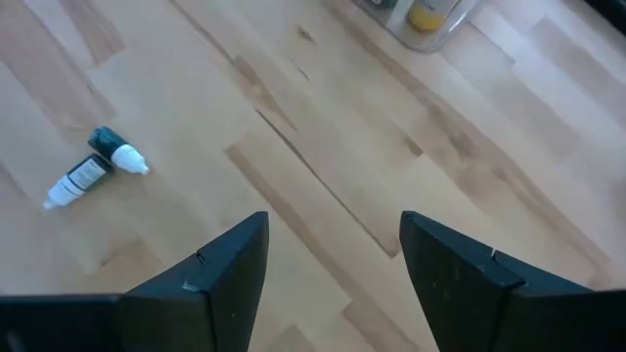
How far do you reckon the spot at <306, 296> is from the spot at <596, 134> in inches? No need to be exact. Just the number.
12

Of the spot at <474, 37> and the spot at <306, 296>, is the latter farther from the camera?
No

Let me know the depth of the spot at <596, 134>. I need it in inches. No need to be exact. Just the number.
12

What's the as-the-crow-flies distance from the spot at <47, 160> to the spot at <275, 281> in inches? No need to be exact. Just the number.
8

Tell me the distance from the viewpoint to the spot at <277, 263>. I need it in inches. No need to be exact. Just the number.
10

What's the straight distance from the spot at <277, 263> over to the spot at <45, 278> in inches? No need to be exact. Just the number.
6

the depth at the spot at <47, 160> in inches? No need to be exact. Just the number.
10

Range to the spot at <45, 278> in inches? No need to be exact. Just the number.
9

